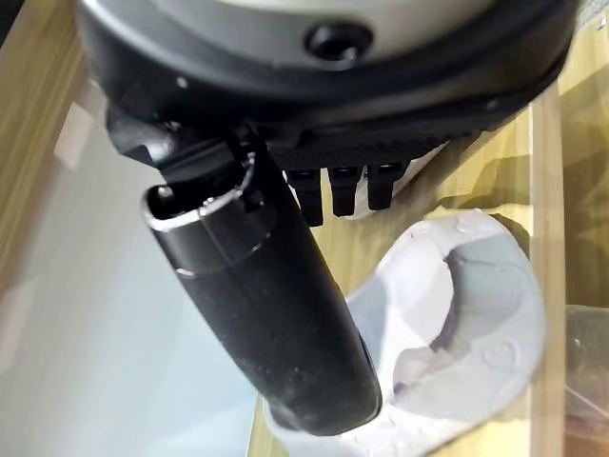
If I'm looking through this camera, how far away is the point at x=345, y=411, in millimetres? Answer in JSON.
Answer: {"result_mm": 90}
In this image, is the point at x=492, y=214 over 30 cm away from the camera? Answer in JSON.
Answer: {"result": false}
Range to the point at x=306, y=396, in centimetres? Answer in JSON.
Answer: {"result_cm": 8.2}
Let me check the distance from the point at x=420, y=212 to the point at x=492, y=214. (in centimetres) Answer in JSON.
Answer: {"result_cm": 4.7}
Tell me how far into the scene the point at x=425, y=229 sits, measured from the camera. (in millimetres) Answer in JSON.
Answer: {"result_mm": 128}
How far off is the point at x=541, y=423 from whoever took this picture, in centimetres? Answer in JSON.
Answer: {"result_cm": 9.7}
